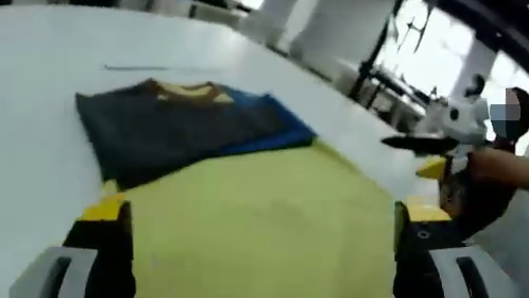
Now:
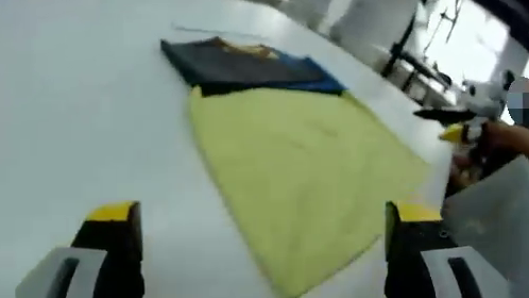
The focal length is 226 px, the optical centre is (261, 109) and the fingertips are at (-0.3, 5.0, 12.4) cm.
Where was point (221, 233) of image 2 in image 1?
out of view
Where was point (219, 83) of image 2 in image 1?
[146, 166]
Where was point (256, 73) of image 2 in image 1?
[200, 137]
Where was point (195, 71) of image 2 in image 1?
[116, 147]
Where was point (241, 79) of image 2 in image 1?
[179, 152]
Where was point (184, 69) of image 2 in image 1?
[100, 143]
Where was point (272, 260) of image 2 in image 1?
out of view
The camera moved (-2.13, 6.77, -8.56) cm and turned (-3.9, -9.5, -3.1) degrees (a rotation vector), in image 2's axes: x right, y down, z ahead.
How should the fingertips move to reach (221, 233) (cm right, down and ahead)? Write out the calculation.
In image 1: out of view, so can't triangulate
Estimated depth: about 14.0 cm
Right of the camera: about -2.8 cm
Down from the camera: about 8.7 cm
From the fingertips = (right, down, depth) - fingertips = (-2.8, 8.7, 14.0) - (-0.3, 5.0, 12.4) = (-2.5, 3.7, 1.6) cm
Between the fingers? no
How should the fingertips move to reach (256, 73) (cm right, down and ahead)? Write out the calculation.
In image 1: (200, 137)
Lens distortion: small
Without the rotation = (200, 137) rotated by (3.9, 9.5, 3.1) degrees = (238, 119)
Parallax in y = 119 - 73 = 46 px
Pixels from centre = 119 - 109 = 10 px
Depth = (focal length * move down - pixels from centre * move ahead) / parallax = (226 * 6.77 - 10 * (-8.56)) / 46 = (1530.02 - (-85.6)) / 46 = 1615.62 / 46 = 35.1 cm
Right of the camera = (x - centre x) * depth / focal length = (256 - 261) * 35.1 / 226 = -0.8 cm
Down from the camera = (y - centre y) * depth / focal length = (73 - 109) * 35.1 / 226 = -5.6 cm
From the fingertips = (right, down, depth) - fingertips = (-0.8, -5.6, 35.1) - (-0.3, 5.0, 12.4) = (-0.5, -10.6, 22.7) cm
Between the fingers? no
